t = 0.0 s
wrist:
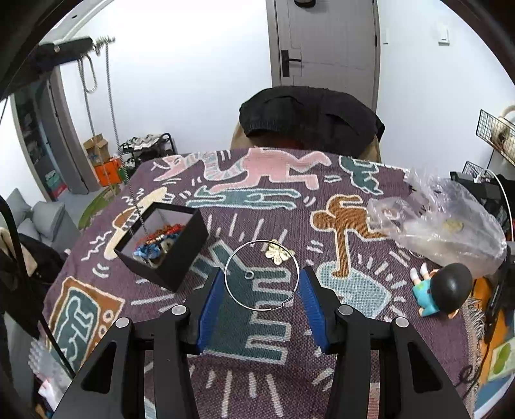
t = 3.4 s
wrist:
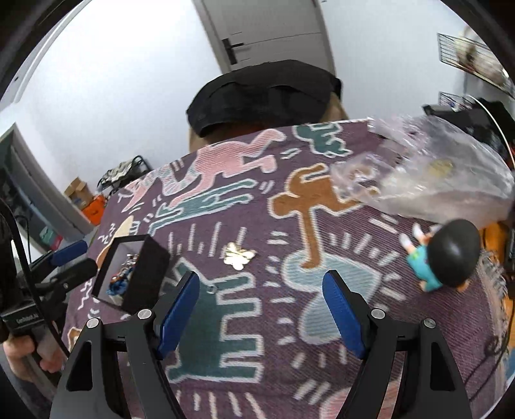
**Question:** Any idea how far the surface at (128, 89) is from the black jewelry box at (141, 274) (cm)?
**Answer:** Around 176.4 cm.

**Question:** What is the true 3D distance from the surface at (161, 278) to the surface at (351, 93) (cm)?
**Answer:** My estimate is 155.8 cm.

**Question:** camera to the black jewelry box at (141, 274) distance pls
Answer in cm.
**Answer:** The camera is 22.6 cm from the black jewelry box at (141, 274).

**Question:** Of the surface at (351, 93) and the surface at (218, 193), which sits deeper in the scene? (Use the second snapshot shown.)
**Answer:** The surface at (351, 93), by depth.

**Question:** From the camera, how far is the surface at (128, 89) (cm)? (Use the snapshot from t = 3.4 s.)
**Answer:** Estimated at 110.8 cm.

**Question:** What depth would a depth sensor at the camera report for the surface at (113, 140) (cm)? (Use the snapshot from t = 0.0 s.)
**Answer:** Roughly 174.5 cm from the viewpoint.

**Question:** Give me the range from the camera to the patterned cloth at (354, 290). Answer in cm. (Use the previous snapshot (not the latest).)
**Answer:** The depth is 23.2 cm.

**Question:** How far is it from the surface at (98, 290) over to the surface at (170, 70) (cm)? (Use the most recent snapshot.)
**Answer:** About 161.8 cm.

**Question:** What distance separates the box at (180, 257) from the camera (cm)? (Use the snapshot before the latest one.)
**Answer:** It's about 25.5 cm away.

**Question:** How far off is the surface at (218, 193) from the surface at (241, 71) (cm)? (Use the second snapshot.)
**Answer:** It comes to 47.8 cm.

